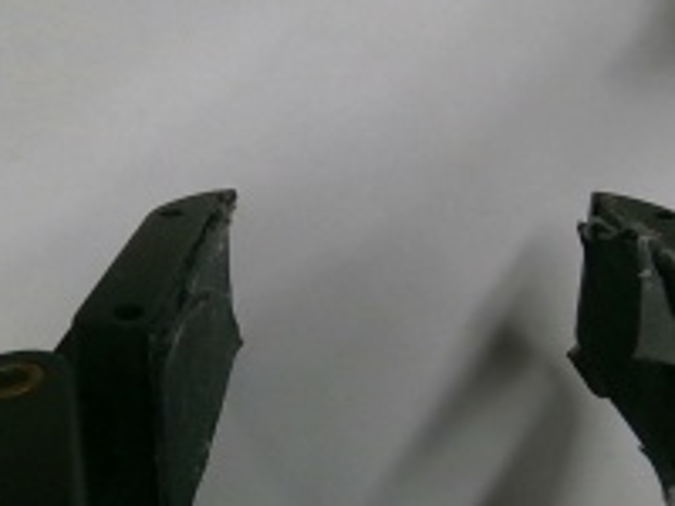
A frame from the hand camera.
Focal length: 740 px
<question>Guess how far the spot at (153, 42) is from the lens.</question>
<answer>14.3 centimeters</answer>
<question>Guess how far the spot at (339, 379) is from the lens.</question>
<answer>11.5 centimeters</answer>
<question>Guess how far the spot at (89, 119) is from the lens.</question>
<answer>13.4 centimeters</answer>
